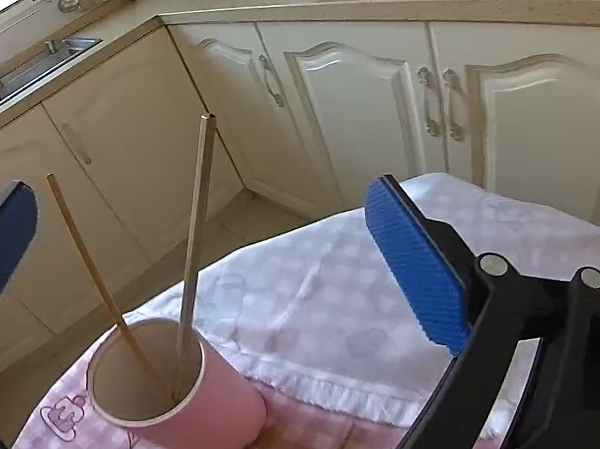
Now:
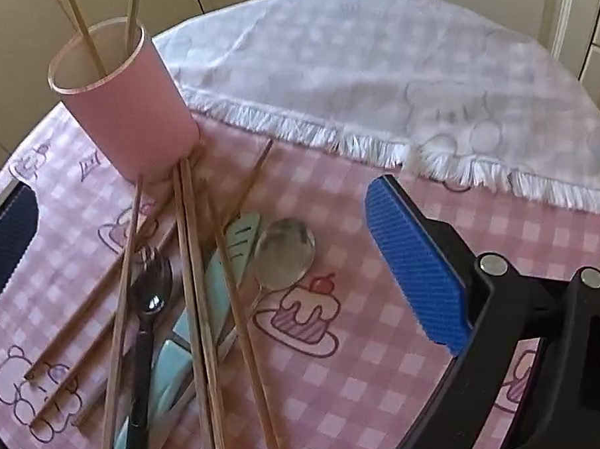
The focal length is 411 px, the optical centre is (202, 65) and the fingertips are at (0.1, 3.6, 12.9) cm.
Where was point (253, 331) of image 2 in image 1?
out of view
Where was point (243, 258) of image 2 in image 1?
out of view
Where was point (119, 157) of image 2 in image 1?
out of view
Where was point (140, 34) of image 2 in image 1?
[199, 353]
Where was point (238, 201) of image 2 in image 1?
out of view
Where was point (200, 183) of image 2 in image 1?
out of view
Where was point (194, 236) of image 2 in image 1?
out of view
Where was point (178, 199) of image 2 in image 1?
out of view
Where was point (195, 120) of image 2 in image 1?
[261, 393]
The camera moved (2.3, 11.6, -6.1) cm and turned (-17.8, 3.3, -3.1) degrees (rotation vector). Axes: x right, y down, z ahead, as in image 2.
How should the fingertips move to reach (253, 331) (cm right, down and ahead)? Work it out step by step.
In image 1: out of view, so can't triangulate
Estimated depth: about 20.6 cm
Right of the camera: about 3.0 cm
Down from the camera: about 15.8 cm
From the fingertips = (right, down, depth) - fingertips = (3.0, 15.8, 20.6) - (0.1, 3.6, 12.9) = (2.9, 12.2, 7.7) cm
If I closed now, would that point be between the fingertips? no
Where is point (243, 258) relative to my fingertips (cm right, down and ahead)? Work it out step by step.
In image 1: out of view, so can't triangulate
Estimated depth: about 24.3 cm
Right of the camera: about 2.6 cm
Down from the camera: about 12.5 cm
From the fingertips = (right, down, depth) - fingertips = (2.6, 12.5, 24.3) - (0.1, 3.6, 12.9) = (2.5, 8.9, 11.4) cm
If I closed now, would that point be between the fingertips? no
